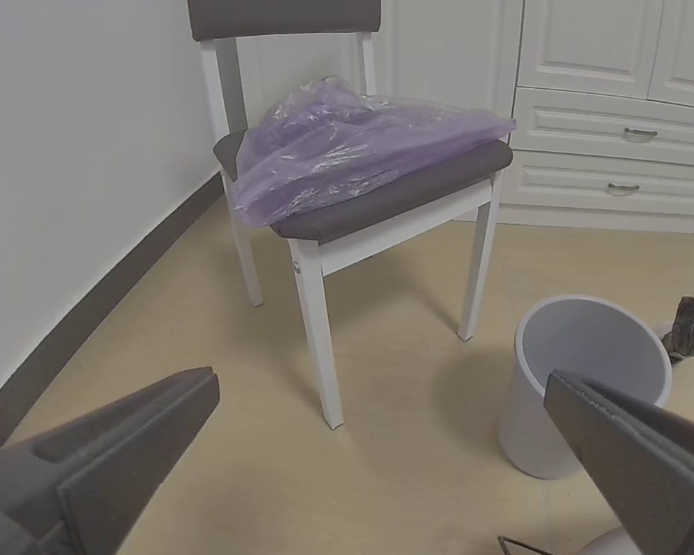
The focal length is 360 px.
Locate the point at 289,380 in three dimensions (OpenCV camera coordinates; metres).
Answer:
(-0.114, 0.206, 0.728)

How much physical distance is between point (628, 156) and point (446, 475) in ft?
3.19

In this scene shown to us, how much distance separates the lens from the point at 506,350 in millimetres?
740

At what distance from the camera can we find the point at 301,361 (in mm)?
765

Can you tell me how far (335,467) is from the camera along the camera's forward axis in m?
0.59

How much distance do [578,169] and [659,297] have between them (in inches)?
17.12

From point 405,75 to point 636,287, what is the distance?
0.86 m

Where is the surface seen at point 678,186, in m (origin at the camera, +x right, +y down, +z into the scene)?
(1.052, -0.235, 0.848)

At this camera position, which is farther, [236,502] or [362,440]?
[362,440]

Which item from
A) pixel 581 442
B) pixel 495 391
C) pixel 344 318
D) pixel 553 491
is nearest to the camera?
pixel 581 442

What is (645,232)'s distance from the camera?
3.249 feet

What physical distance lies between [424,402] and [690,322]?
21.77 inches

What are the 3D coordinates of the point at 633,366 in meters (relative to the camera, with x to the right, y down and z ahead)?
(0.428, 0.157, 0.461)

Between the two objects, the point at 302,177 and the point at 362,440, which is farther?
the point at 362,440

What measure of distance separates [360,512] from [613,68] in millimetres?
1142

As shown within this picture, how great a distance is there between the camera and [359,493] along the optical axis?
55.6cm

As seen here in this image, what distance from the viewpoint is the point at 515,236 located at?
1047 mm

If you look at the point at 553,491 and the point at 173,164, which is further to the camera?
the point at 173,164

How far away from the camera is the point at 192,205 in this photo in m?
1.17

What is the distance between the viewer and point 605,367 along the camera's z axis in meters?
0.52

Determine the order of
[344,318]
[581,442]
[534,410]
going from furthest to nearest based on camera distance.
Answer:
[344,318] → [534,410] → [581,442]

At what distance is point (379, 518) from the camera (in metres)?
0.52

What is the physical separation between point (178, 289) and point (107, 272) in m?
0.19
